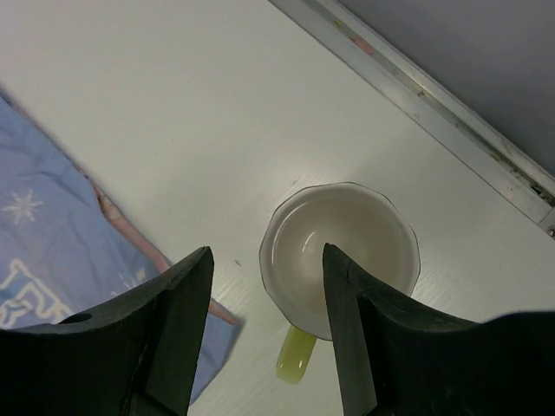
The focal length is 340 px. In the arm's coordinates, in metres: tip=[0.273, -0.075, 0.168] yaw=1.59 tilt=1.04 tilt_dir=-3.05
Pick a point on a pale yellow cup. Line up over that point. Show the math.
Pale yellow cup: at (348, 216)
Where the gripper would land: (277, 257)
Gap right in the image ≈ 0.038 m
Gap up in the image ≈ 0.021 m
Image right, in the arm's axes = (cos(yaw), sin(yaw)) = (cos(1.59), sin(1.59)) = (-0.019, 1.000)
Image up, in the arm's axes = (-sin(yaw), cos(yaw)) = (-1.000, -0.019)
Move = gap right * image right + gap up * image up = 0.038 * (-0.019, 1.000) + 0.021 * (-1.000, -0.019) = (-0.022, 0.038) m
New position = tip + move = (0.273, -0.075) + (-0.022, 0.038) = (0.251, -0.037) m
Distance to move = sqrt((-0.022)^2 + 0.038^2) = 0.044 m
Lined up before moving (within 0.02 m)? 0.044 >= 0.02, so no
